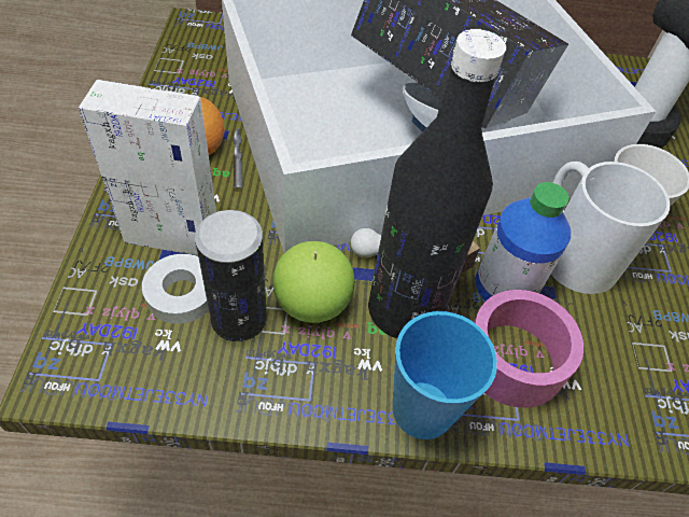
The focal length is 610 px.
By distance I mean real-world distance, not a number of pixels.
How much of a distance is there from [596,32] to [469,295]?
0.682m

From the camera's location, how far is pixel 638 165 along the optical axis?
2.257 feet

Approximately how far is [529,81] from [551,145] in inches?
2.84

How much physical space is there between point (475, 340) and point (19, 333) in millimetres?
1429

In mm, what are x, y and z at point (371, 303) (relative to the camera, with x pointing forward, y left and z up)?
(591, -26, -43)

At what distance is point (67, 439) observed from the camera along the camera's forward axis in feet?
4.630

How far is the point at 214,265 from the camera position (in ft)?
1.569

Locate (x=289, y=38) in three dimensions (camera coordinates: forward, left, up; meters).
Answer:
(0.775, 0.070, 0.279)

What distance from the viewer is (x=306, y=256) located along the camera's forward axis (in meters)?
0.555

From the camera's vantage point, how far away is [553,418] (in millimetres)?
554

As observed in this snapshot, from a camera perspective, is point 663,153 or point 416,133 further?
point 416,133

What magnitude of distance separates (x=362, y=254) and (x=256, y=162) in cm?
17.8

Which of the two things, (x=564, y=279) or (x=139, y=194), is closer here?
(x=139, y=194)

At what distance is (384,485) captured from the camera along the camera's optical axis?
1.403 meters

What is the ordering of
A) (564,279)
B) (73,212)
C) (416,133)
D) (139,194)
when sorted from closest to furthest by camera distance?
(139,194)
(564,279)
(416,133)
(73,212)

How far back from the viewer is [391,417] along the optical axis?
0.543 m

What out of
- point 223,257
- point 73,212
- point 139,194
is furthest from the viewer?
point 73,212

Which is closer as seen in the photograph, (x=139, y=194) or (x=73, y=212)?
(x=139, y=194)

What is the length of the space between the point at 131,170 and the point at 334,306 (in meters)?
0.218

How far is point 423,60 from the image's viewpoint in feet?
2.139

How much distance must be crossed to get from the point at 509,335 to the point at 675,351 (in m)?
0.166

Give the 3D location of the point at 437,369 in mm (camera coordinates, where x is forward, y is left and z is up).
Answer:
(542, -83, -99)

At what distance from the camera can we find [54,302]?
588mm
